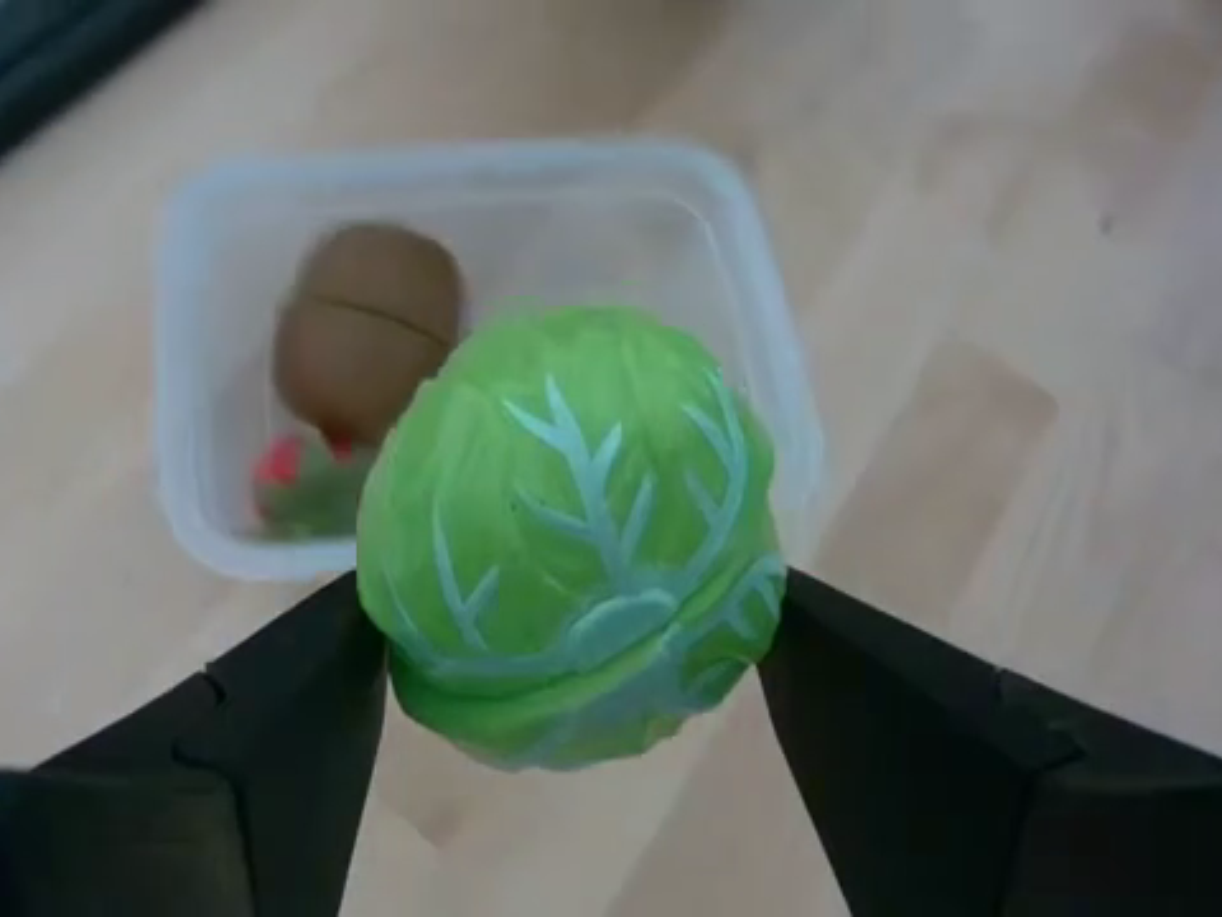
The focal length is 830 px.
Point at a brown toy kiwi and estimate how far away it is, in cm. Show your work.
Position in the image: (372, 306)
Edges: (300, 418), (425, 238)
Apparent size = √((425 − 300)² + (418 − 238)²) = 219 px
Actual size ≈ 6.3 cm
Distance from the camera = focal length × actual size / apparent size = 830 × 6.3 / 219 = 23.9 cm
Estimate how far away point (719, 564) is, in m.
0.084
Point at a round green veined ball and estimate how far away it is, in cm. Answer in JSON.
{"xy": [576, 574], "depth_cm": 8.1}
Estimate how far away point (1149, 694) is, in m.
0.267
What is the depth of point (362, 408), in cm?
22.7
